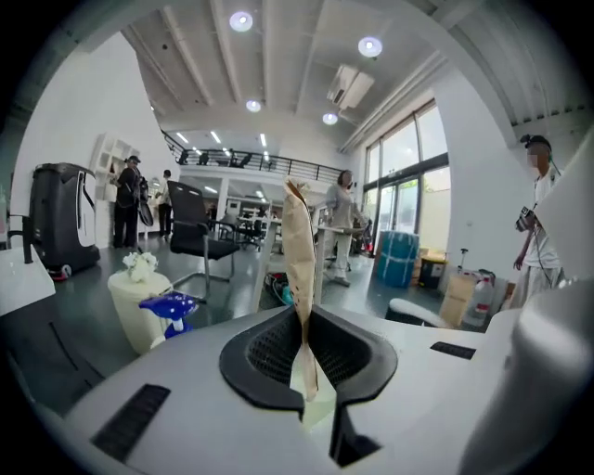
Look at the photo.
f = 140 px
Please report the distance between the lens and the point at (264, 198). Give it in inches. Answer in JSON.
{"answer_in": 303.9}
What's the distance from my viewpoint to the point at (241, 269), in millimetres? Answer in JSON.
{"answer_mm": 1867}
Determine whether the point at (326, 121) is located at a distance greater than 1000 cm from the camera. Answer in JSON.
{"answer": false}
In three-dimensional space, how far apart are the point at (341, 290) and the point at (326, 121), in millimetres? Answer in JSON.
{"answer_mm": 5634}
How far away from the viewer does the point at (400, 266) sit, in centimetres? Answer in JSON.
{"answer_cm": 191.9}
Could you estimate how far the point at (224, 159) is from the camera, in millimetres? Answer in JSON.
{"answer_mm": 5499}
